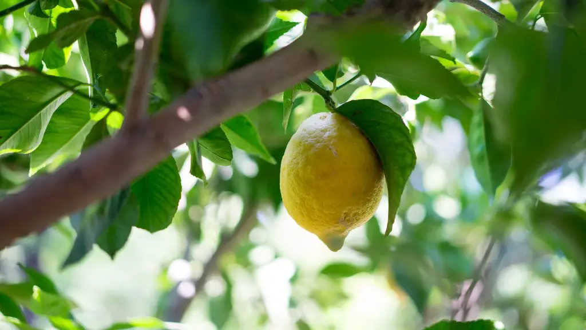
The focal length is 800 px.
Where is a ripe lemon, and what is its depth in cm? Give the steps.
Location: (331, 177)
Endpoints: (325, 113), (336, 250)
Apparent size = √((336 − 325)² + (250 − 113)²) = 137 px
Physical size ≈ 10.2 cm
Distance from the camera = focal length × physical size / apparent size = 800 × 10.2 / 137 = 59.6 cm
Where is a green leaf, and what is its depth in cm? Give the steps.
Location: (385, 145)
Endpoints: (368, 99), (389, 232)
Apparent size = √((389 − 368)² + (232 − 99)²) = 135 px
Physical size ≈ 9.5 cm
Distance from the camera = focal length × physical size / apparent size = 800 × 9.5 / 135 = 56.3 cm
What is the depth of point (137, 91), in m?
0.412
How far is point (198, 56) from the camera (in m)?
0.396
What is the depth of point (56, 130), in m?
0.649
